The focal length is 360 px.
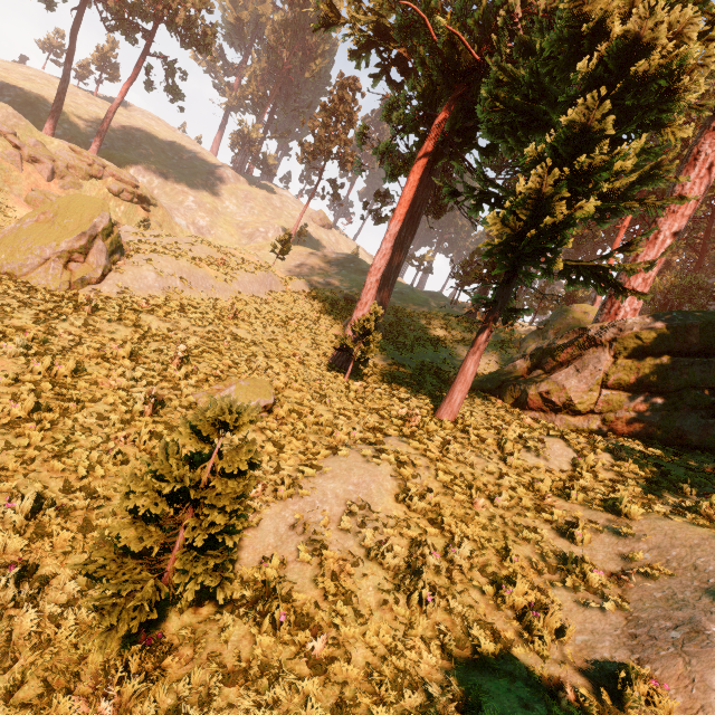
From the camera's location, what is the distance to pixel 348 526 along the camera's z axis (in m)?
7.14

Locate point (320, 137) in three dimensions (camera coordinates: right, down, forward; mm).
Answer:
(-4940, -28976, 47188)

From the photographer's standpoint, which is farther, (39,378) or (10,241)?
(10,241)

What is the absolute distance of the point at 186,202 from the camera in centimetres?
5175

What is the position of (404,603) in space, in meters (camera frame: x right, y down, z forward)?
(0.78, 4.02, 5.84)

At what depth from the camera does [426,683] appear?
472cm

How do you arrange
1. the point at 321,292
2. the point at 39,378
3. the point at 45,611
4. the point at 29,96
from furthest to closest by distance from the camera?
the point at 29,96 > the point at 321,292 > the point at 39,378 > the point at 45,611

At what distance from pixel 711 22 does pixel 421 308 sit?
30.5m

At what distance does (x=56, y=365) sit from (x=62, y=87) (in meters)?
51.4

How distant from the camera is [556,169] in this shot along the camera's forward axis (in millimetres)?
9891

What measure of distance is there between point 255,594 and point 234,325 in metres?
13.7

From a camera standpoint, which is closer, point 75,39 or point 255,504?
point 255,504

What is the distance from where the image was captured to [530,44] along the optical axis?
42.5ft

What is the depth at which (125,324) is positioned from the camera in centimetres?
1360

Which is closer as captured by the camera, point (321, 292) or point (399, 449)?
point (399, 449)

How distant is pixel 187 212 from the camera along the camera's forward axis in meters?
49.9

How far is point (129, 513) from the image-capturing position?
4.42m

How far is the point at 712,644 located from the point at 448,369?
18707 millimetres

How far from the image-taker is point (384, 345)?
2275 cm

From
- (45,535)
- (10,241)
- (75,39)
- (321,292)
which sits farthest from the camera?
(75,39)

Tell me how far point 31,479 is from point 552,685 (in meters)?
8.49

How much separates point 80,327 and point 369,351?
1057 centimetres

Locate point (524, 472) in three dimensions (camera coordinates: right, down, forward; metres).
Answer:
(4.64, 3.18, 9.93)
